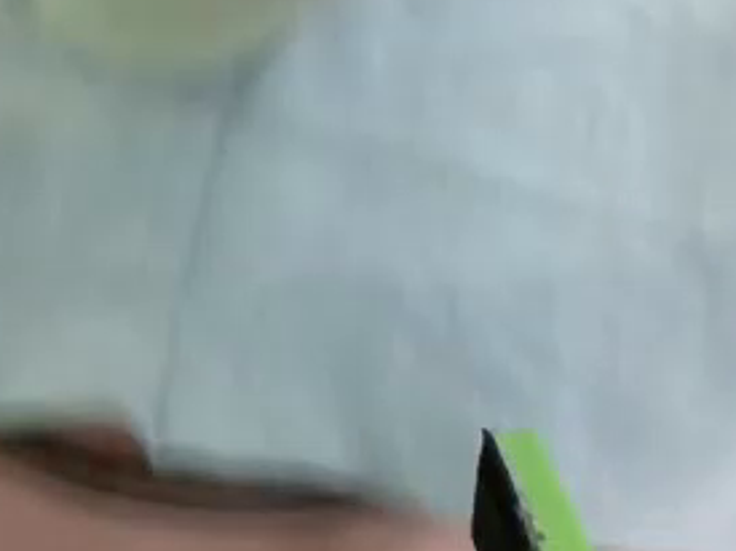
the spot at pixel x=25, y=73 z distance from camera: 8 inches
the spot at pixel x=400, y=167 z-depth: 9 inches
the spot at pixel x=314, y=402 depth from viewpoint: 8 inches
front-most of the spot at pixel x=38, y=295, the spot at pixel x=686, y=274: the spot at pixel x=38, y=295
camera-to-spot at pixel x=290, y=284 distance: 9 inches
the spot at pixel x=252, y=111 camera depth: 8 inches
